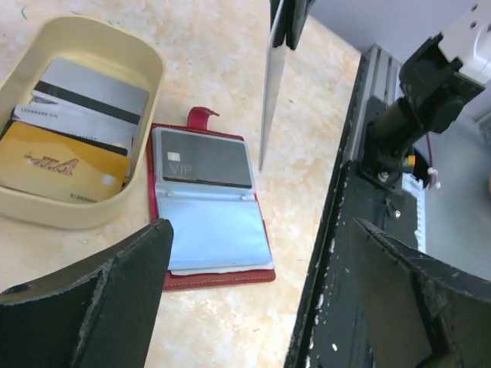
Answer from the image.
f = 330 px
Question: Tell me the distance from the viewpoint to the gold card at (42, 164).
Answer: 0.235 m.

Question: The thin credit card at (202, 159) is how far from the camera?
Answer: 0.309 m.

Question: How far off is the gold card at (42, 164) from the thin credit card at (202, 159)?
Answer: 0.127 m.

